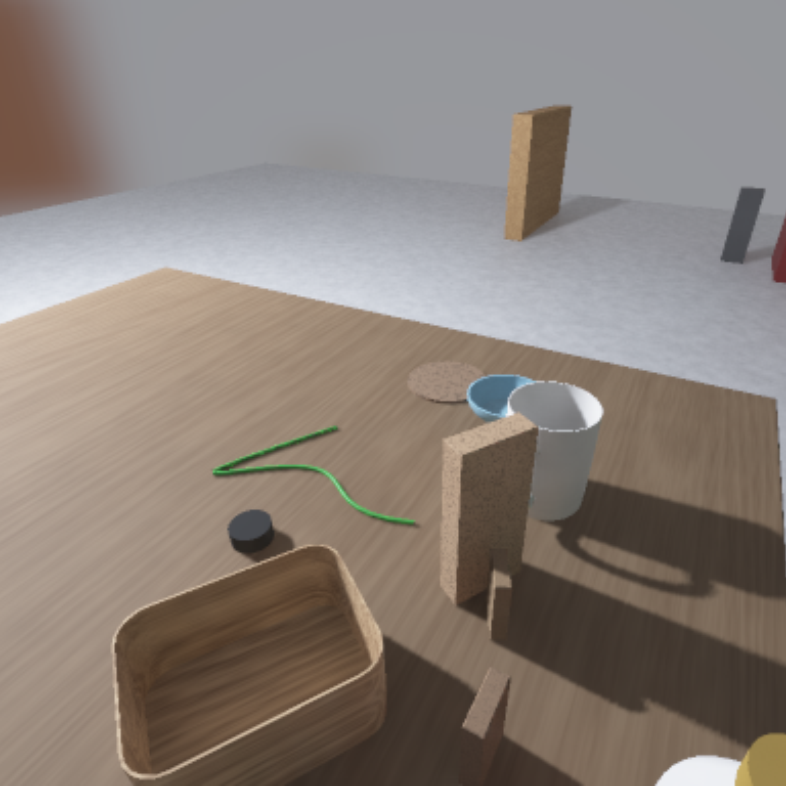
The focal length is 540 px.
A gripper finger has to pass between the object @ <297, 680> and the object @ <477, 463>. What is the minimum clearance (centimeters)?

8cm

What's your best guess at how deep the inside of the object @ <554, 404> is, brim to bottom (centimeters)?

10cm

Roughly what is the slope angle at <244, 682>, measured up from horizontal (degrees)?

0°

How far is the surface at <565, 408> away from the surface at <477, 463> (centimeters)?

20cm

